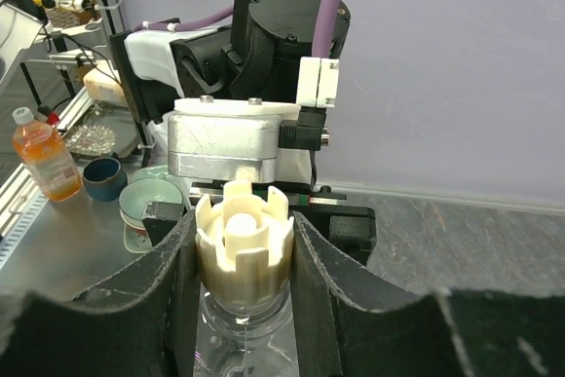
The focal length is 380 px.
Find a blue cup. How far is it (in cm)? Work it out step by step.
Pixel: (102, 176)
Edges: (95, 160), (114, 199)
Span in pixels = sqrt((114 - 95)^2 + (199 - 160)^2) = 43 px
Real span ≈ 9.4 cm
Distance from the camera = focal length * real span / span in pixels = 380 * 9.4 / 43 = 83.1 cm
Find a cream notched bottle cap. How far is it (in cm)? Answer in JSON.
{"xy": [244, 244], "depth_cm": 11.2}
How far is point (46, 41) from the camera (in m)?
0.653
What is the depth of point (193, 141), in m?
0.141
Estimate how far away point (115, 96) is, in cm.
98.6
